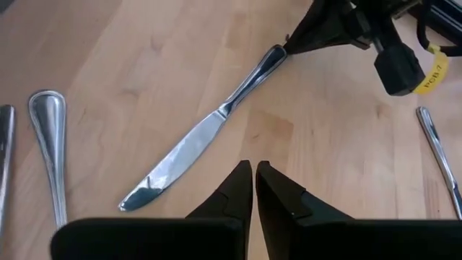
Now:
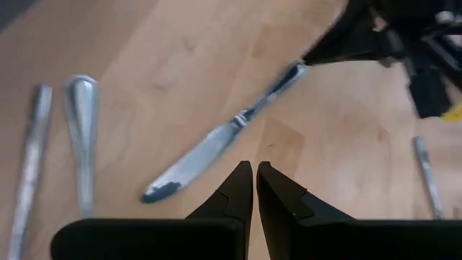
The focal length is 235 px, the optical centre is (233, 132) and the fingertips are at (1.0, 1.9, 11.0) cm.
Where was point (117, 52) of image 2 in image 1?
[81, 62]
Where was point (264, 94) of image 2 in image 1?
[244, 84]
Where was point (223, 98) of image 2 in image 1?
[199, 94]
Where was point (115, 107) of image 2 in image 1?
[85, 119]
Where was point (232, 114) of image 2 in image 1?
[210, 110]
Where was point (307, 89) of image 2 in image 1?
[292, 72]
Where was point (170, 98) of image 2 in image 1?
[142, 102]
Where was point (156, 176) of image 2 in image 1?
[133, 184]
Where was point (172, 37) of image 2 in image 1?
[139, 37]
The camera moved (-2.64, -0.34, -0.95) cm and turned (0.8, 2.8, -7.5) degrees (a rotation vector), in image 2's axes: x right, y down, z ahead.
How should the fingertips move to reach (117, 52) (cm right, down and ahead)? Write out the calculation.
In image 1: (81, 62)
Lens distortion: small
Corrected for the turn = (81, 62) rotated by (-0.8, -2.8, 7.5) degrees = (76, 43)
Parallax in x = 76 - 117 = -41 px
Pixels from centre = 76 - 233 = -157 px
Depth = (focal length * move right - pixels from centre * move ahead) / parallax = (235 * (-2.64) - (-157) * (-0.95)) / (-41) = (-620.4 - 149.15) / (-41) = -769.55 / (-41) = 18.8 cm
Right of the camera ~ -9.4 cm
Down from the camera ~ -6.5 cm
Offset = (right, down, depth) - fingertips = (-9.4, -6.5, 18.8) - (1.0, 1.9, 11.0) = (-10.4, -8.4, 7.8) cm
Between the fingers? no
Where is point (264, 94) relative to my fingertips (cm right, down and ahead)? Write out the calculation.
In image 1: (244, 84)
Lens distortion: small
Corrected for the turn = (244, 84) rotated by (-0.8, -2.8, 7.5) degrees = (238, 89)
Parallax in x = 238 - 264 = -26 px
Pixels from centre = 238 - 233 = 5 px
Depth = (focal length * move right - pixels from centre * move ahead) / parallax = (235 * (-2.64) - 5 * (-0.95)) / (-26) = (-620.4 - (-4.75)) / (-26) = -615.65 / (-26) = 23.7 cm
Right of the camera = (x - centre x) * depth / focal length = (264 - 233) * 23.7 / 235 = 3.1 cm
Down from the camera = (y - centre y) * depth / focal length = (94 - 132) * 23.7 / 235 = -3.8 cm
Offset = (right, down, depth) - fingertips = (3.1, -3.8, 23.7) - (1.0, 1.9, 11.0) = (2.1, -5.7, 12.7) cm
Between the fingers? no
